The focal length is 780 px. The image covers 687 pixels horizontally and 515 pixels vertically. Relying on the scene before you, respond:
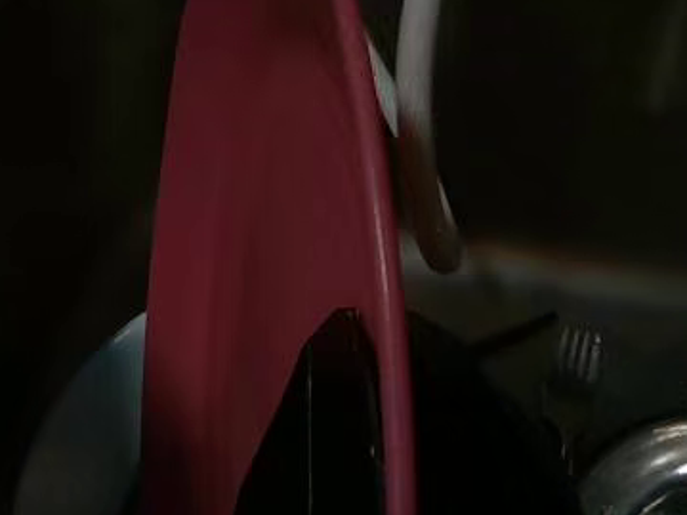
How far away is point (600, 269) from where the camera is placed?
446mm

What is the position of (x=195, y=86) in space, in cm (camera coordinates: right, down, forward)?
(-4.0, -4.7, 20.6)

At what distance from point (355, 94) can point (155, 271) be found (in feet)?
0.542

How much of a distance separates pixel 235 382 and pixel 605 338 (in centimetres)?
29.5

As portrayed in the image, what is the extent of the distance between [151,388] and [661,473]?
0.227 m

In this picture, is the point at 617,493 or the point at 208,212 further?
the point at 617,493

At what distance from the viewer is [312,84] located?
0.138 metres

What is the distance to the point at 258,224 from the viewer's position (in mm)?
179

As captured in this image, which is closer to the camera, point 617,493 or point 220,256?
point 220,256

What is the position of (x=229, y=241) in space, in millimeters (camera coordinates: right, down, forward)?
(-30, -5, 203)

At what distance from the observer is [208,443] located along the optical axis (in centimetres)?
20.7

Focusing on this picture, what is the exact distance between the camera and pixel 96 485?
1.036 feet

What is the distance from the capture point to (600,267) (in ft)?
1.462

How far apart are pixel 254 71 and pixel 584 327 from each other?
316mm

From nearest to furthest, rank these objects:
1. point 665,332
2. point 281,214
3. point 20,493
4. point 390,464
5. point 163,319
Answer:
1. point 390,464
2. point 281,214
3. point 163,319
4. point 20,493
5. point 665,332

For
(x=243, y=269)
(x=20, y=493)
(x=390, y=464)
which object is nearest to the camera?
(x=390, y=464)

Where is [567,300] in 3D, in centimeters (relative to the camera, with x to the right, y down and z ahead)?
(12.7, 2.3, 44.5)

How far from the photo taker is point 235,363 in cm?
19.5

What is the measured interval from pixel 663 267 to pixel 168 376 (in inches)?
12.37

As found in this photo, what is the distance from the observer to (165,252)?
0.229 m

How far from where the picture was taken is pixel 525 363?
0.424 metres

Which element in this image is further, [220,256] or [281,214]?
[220,256]

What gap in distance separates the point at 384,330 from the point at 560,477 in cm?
2.2
